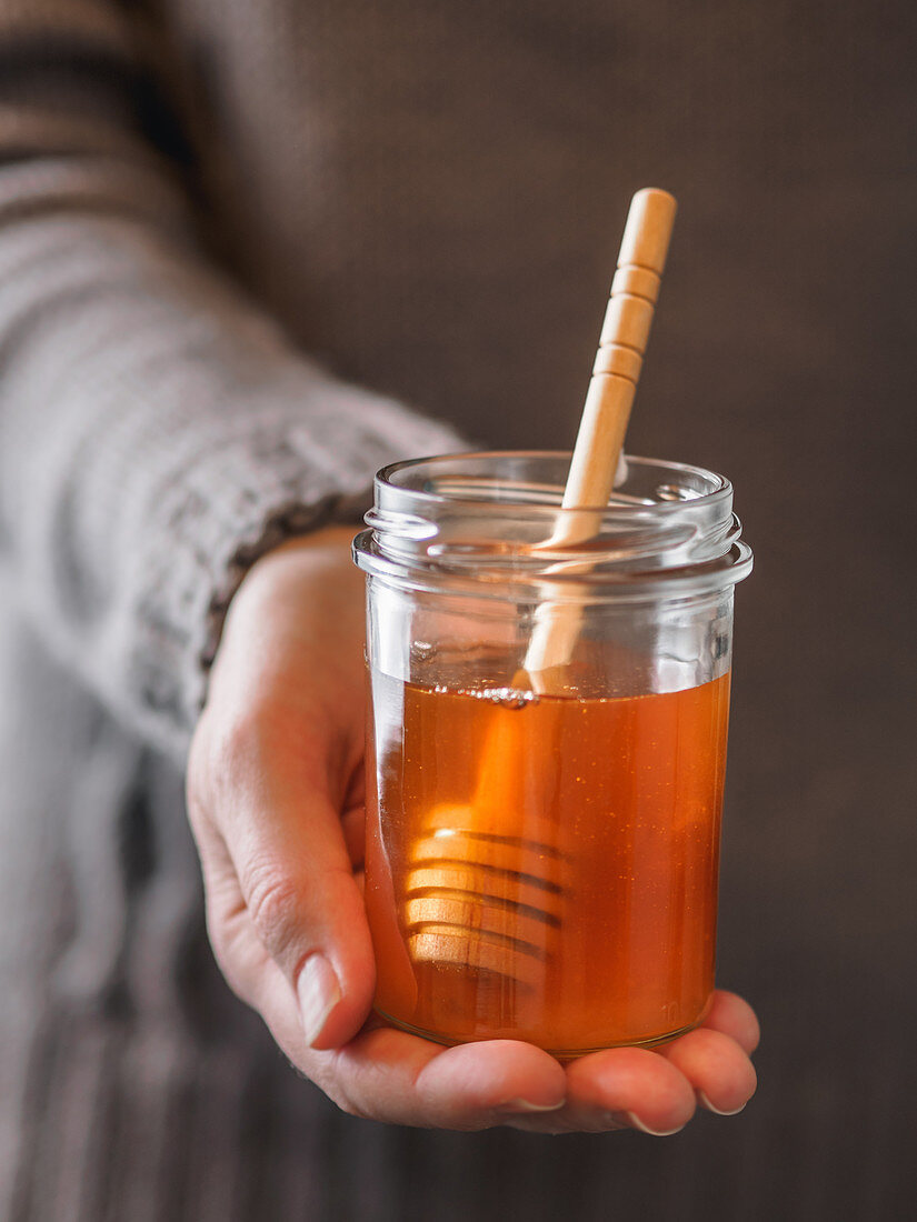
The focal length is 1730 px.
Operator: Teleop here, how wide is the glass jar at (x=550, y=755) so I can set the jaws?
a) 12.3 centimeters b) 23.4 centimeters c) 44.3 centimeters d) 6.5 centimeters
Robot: d) 6.5 centimeters
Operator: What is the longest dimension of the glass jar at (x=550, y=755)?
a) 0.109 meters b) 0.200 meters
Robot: a) 0.109 meters
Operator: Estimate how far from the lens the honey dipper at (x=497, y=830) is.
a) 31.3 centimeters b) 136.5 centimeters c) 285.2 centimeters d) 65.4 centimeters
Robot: a) 31.3 centimeters
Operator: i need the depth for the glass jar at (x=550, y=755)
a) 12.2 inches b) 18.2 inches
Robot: a) 12.2 inches
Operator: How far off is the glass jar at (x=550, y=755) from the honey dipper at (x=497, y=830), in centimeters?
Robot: 1.7 centimeters
